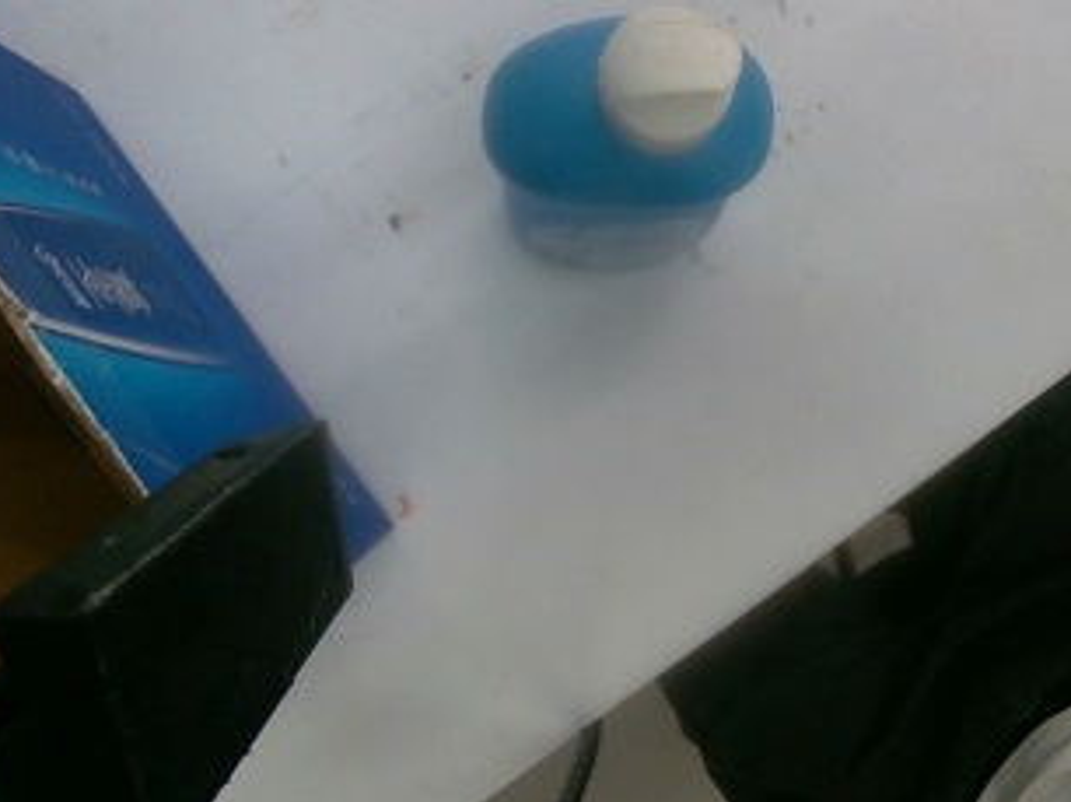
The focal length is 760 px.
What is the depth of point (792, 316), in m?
0.383
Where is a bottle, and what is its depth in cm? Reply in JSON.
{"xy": [628, 96], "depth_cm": 18.1}
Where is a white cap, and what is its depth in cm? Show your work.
Pixel: (673, 57)
Edges: (605, 47), (727, 108)
Apparent size = √((727 - 605)² + (108 - 47)²) = 136 px
True size ≈ 3.3 cm
Depth = focal length × true size / apparent size = 760 × 3.3 / 136 = 18.4 cm
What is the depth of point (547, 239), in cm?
36.4
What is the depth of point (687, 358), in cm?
37.9
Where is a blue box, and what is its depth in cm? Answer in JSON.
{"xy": [117, 306], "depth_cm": 24.5}
